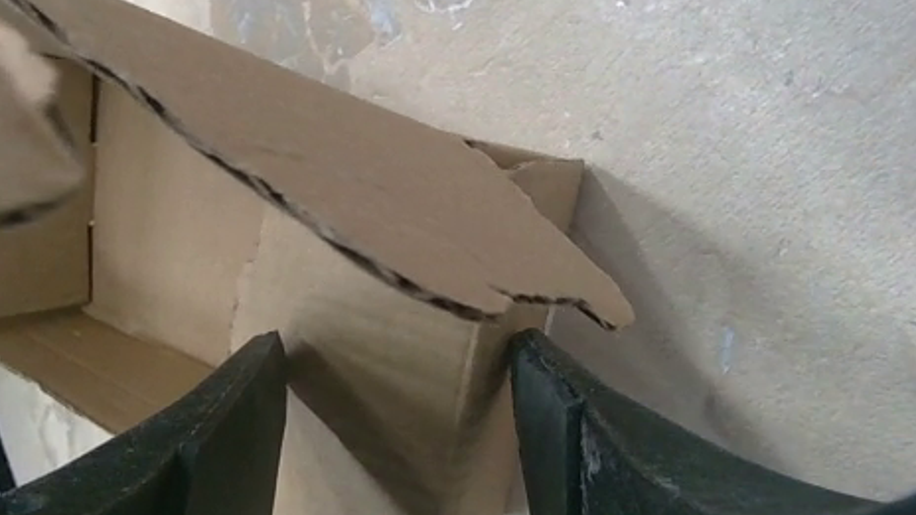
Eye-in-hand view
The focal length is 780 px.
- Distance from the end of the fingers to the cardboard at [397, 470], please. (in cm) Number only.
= 2.4
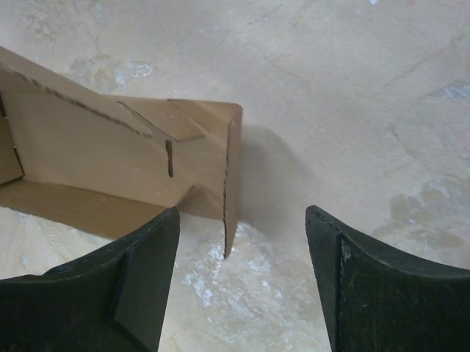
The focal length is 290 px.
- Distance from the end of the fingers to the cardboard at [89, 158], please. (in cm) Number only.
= 16.4
